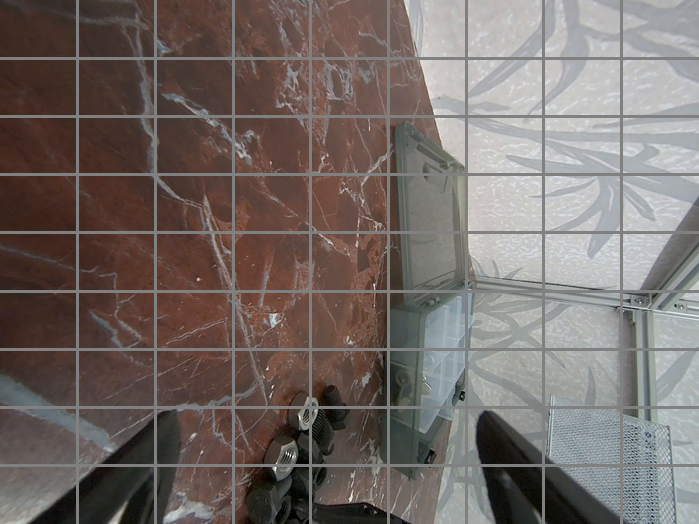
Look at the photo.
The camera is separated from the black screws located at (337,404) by 265 mm.
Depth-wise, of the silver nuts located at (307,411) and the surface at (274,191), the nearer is the surface at (274,191).
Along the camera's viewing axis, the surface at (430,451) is 408 mm out.
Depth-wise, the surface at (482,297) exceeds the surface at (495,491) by 849 mm.
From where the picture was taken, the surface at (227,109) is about 163 mm away.
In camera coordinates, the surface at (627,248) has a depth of 650 mm.
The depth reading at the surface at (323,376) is 267 mm.
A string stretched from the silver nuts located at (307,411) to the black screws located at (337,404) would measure 34 mm.
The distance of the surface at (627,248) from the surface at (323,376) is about 724 mm.
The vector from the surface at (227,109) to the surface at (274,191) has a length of 53 mm.
